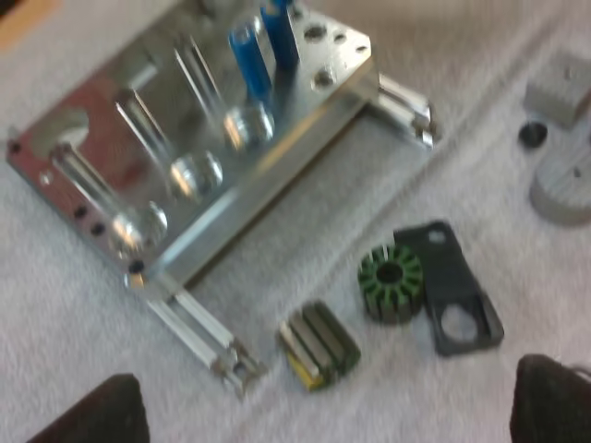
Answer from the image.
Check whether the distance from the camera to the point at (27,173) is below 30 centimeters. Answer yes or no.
no
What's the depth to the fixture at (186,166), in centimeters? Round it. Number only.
40
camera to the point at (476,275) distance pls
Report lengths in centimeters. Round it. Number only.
38
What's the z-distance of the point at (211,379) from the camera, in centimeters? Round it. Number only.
38
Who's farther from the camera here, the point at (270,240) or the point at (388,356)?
point at (270,240)
